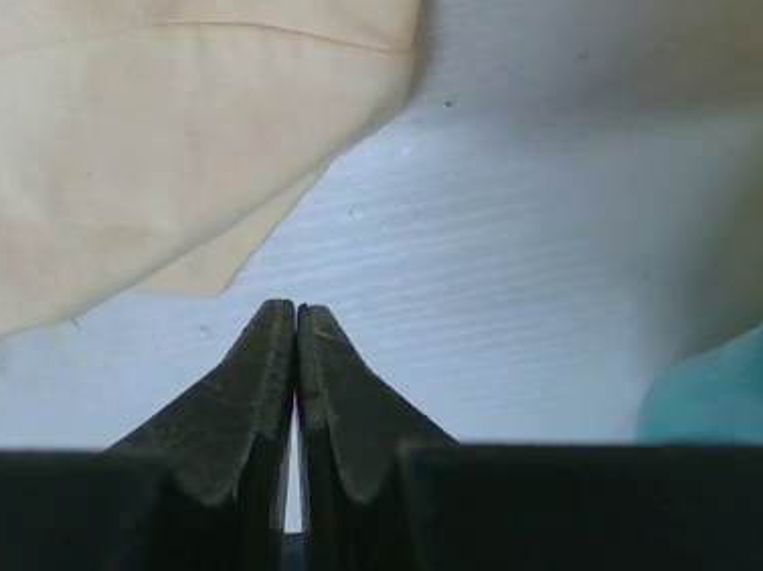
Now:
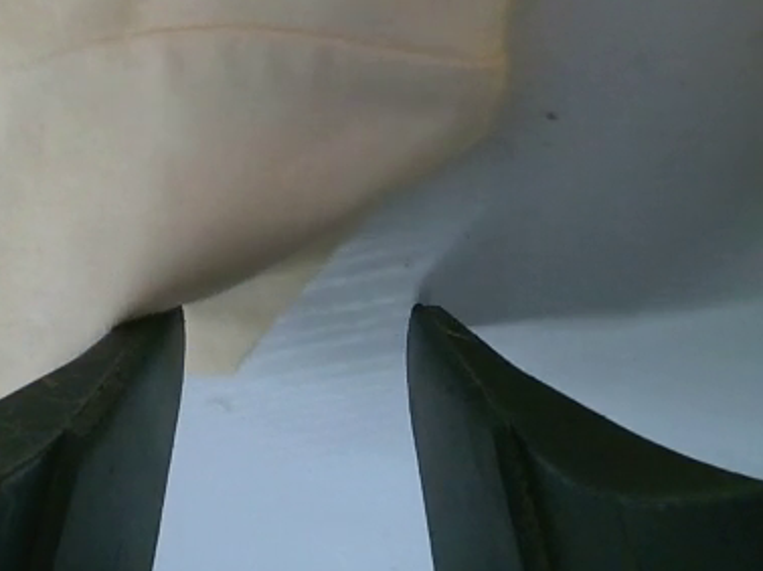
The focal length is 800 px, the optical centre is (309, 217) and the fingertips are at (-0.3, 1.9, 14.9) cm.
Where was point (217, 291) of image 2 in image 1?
[217, 229]
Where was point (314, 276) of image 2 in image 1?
[284, 219]
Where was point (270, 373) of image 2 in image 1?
[241, 304]
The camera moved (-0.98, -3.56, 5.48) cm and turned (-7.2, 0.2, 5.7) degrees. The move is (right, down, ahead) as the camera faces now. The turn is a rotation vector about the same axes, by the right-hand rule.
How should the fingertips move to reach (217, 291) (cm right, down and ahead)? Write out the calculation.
In image 1: (217, 229)
Lens distortion: small
Corrected for the turn = (217, 229) rotated by (7.2, -0.2, -5.7) degrees = (210, 138)
Disparity in y = 138 - 291 = -153 px
Pixels from centre = 138 - 217 = -79 px
Depth = (focal length * move down - pixels from centre * move ahead) / disparity = (800 * (-3.56) - (-79) * 5.48) / (-153) = (-2848 - (-432.92)) / (-153) = -2415.08 / (-153) = 15.8 cm
Right of the camera = (x - centre x) * depth / focal length = (217 - 309) * 15.8 / 800 = -1.8 cm
Down from the camera = (y - centre y) * depth / focal length = (291 - 217) * 15.8 / 800 = 1.5 cm
Offset = (right, down, depth) - fingertips = (-1.8, 1.5, 15.8) - (-0.3, 1.9, 14.9) = (-1.5, -0.4, 0.9) cm
If I closed now, would that point be between the fingertips? maybe
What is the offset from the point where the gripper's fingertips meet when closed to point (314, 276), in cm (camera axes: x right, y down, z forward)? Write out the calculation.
In image 1: (284, 219)
Lens distortion: small
Corrected for the turn = (284, 219) rotated by (7.2, -0.2, -5.7) degrees = (276, 121)
Disparity in y = 121 - 276 = -155 px
Pixels from centre = 121 - 217 = -96 px
Depth = (focal length * move down - pixels from centre * move ahead) / disparity = (800 * (-3.56) - (-96) * 5.48) / (-155) = (-2848 - (-526.08)) / (-155) = -2321.92 / (-155) = 15.0 cm
Right of the camera = (x - centre x) * depth / focal length = (314 - 309) * 15.0 / 800 = 0.1 cm
Down from the camera = (y - centre y) * depth / focal length = (276 - 217) * 15.0 / 800 = 1.1 cm
Offset = (right, down, depth) - fingertips = (0.1, 1.1, 15.0) - (-0.3, 1.9, 14.9) = (0.4, -0.8, 0.1) cm
If I closed now, would that point be between the fingertips? maybe
